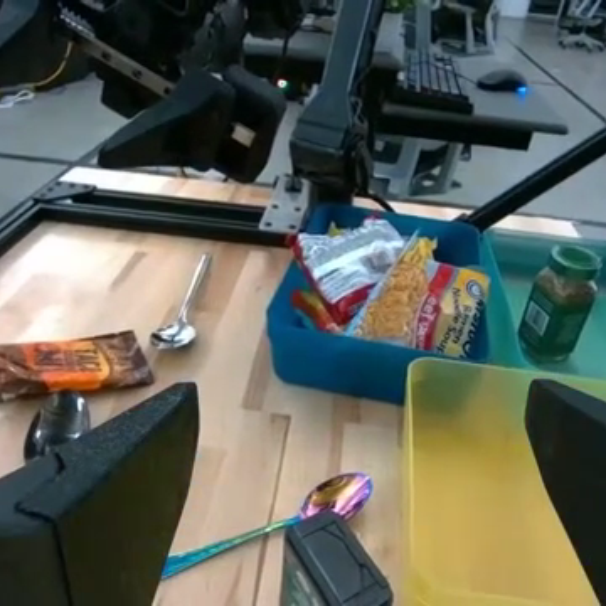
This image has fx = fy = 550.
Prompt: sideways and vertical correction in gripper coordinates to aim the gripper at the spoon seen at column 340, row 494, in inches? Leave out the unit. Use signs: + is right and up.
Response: [+0.3, -7.4]

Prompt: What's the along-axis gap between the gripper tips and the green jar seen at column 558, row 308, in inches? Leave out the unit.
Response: 14.5

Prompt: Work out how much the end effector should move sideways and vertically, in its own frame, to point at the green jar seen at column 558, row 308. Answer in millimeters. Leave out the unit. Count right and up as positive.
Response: [+209, -114]

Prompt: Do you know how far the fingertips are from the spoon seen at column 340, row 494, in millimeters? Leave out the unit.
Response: 281

